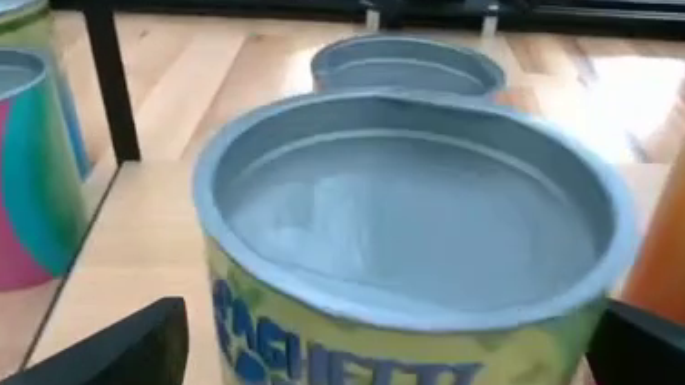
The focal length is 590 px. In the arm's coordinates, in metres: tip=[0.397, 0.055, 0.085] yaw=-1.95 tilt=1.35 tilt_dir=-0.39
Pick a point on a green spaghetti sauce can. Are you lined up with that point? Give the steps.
Green spaghetti sauce can: pixel (418, 222)
Spot straight below the gripper: (396, 318)
Error right in the image ≈ 0.002 m
Error up in the image ≈ 0.003 m
Image right, in the arm's axes = (cos(yaw), sin(yaw)) = (cos(-1.95), sin(-1.95)) = (-0.370, -0.929)
Image up, in the arm's axes = (-sin(yaw), cos(yaw)) = (0.929, -0.370)
Move = error right · image right + error up · image up = 0.002 · (-0.370, -0.929) + 0.003 · (0.929, -0.370) = (0.002, -0.003) m
Goal = tip + move = (0.397, 0.055) + (0.002, -0.003) = (0.399, 0.052) m
Length of the move = √(0.002² + (-0.003)²) = 0.004 m
Lined up (within 0.02 m)? 0.004 < 0.02, so yes
